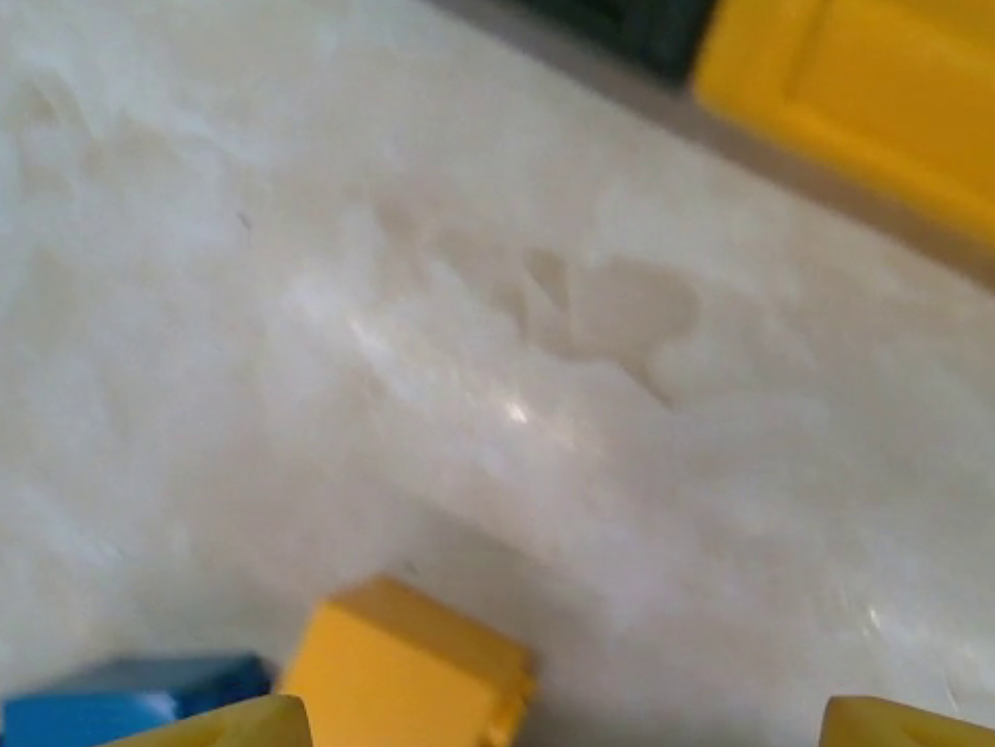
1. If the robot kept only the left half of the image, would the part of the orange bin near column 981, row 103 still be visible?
No
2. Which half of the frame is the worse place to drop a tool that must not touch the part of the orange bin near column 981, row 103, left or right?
Right
